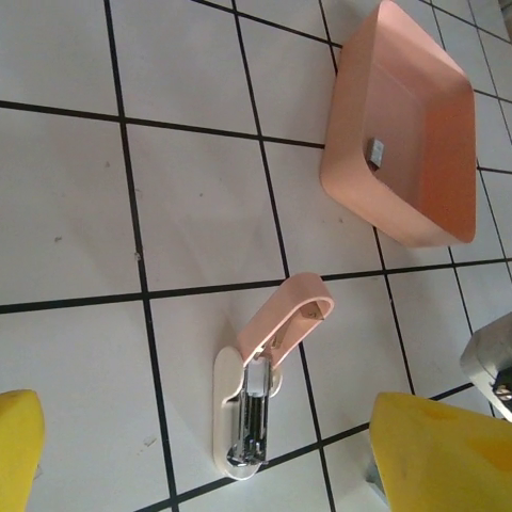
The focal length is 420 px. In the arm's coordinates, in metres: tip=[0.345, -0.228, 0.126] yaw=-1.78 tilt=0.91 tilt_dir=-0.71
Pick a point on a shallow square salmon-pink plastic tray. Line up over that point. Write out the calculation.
Shallow square salmon-pink plastic tray: pixel (402, 95)
Spot straight below the gripper: (69, 401)
Gap right in the picture ≈ 0.279 m
Gap up in the picture ≈ 0.269 m
Picture right, in the arm's axes = (cos(yaw), sin(yaw)) = (cos(-1.78), sin(-1.78)) = (-0.208, -0.978)
Picture up, in the arm's axes = (-sin(yaw), cos(yaw)) = (0.978, -0.208)
Move = gap right × picture right + gap up × picture up = 0.279 × (-0.208, -0.978) + 0.269 × (0.978, -0.208) = (0.205, -0.329) m
New position = tip + move = (0.345, -0.228) + (0.205, -0.329) = (0.550, -0.557) m
Length of the move = √(0.205² + (-0.329)²) = 0.388 m
Lined up already (within 0.02 m)? 0.388 ≥ 0.02, so no
